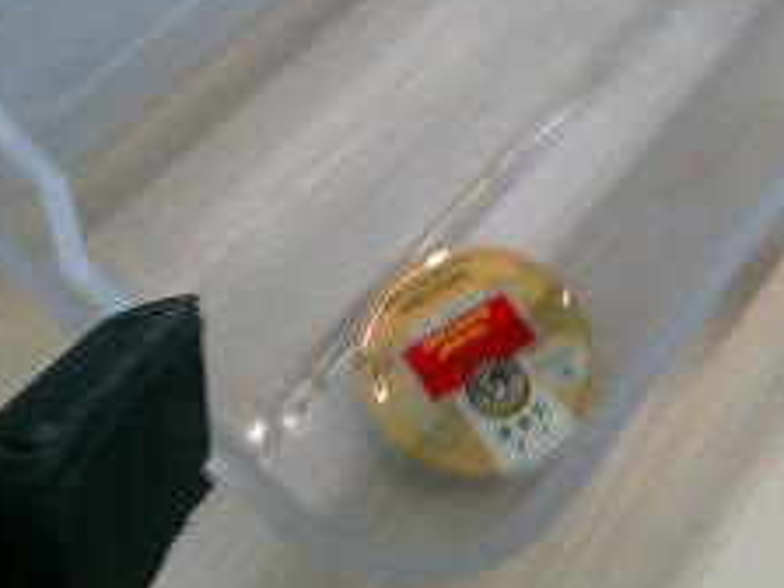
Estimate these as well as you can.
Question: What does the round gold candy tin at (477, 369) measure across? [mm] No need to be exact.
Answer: 70

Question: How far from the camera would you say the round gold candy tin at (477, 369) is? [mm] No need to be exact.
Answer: 225

